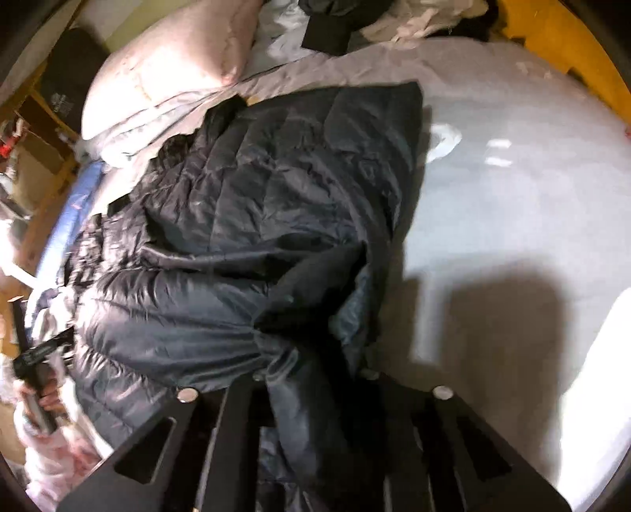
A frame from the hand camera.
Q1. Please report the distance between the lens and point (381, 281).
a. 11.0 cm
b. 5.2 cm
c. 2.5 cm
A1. a.

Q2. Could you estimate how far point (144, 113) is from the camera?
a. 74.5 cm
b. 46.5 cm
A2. b.

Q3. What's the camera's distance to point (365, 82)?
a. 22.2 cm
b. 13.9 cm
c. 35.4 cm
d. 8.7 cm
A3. a.

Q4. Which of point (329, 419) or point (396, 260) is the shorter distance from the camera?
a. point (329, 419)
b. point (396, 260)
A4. a.

